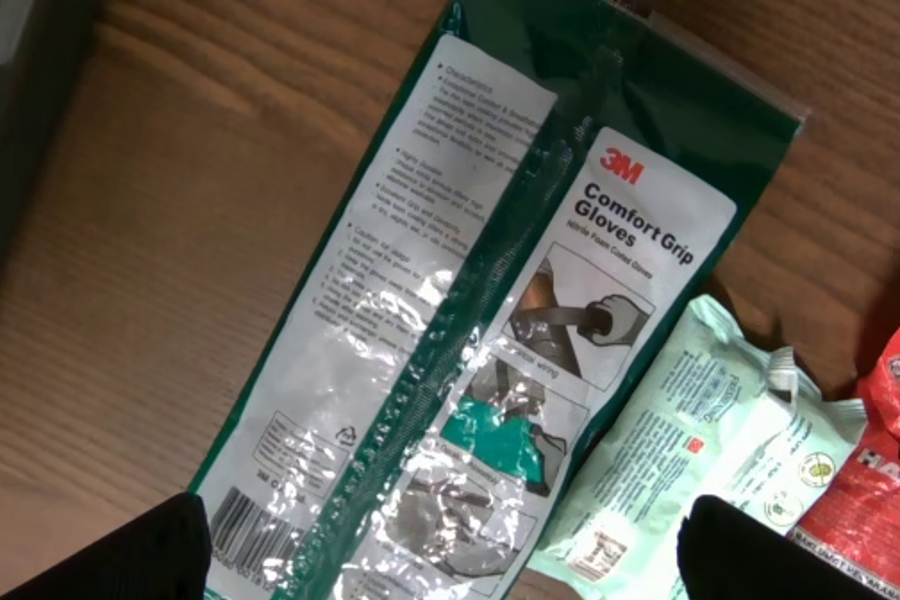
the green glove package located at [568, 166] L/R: Right.
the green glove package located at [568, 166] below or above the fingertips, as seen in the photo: Above.
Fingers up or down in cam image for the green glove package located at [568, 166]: Up.
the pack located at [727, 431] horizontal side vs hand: Right.
